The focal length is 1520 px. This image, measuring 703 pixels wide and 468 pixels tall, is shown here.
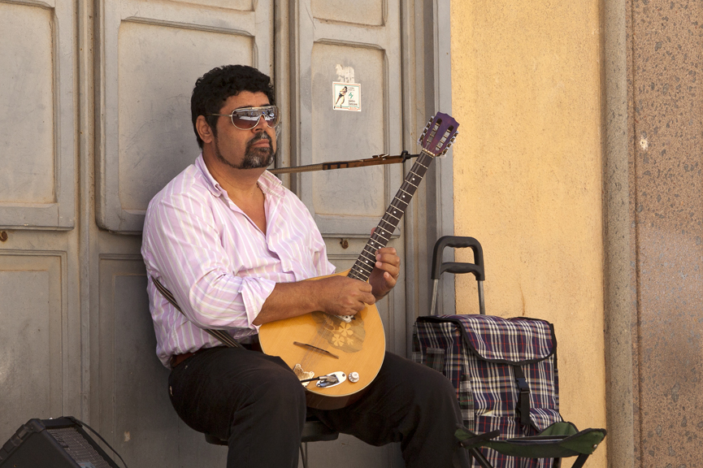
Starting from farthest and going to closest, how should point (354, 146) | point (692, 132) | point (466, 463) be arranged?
point (692, 132), point (354, 146), point (466, 463)

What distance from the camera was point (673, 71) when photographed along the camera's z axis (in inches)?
248

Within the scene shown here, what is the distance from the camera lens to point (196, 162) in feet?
15.2

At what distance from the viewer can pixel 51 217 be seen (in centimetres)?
452

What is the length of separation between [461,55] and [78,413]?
2.01 metres

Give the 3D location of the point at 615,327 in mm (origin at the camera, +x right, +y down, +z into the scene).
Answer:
(1050, 370, 6000)

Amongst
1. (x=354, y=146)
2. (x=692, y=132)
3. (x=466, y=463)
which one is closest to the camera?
(x=466, y=463)

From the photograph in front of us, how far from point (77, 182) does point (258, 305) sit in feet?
2.44

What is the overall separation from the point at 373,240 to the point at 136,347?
0.84 meters

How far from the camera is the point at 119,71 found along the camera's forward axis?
15.6ft

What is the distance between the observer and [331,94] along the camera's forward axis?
531 cm

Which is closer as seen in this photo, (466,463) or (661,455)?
(466,463)

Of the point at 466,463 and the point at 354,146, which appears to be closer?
the point at 466,463

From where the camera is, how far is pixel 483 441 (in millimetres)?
4043

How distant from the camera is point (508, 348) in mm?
5147

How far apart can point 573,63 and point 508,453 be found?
245 cm

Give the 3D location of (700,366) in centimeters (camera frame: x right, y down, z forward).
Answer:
(146, 55, 628)

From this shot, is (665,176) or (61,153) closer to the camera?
(61,153)

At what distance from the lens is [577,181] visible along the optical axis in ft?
19.6

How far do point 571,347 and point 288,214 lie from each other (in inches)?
64.8

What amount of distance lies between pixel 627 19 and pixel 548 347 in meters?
1.58

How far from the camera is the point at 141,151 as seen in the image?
480cm

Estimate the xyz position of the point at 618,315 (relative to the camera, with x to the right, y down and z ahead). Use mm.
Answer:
(1061, 325, 6008)
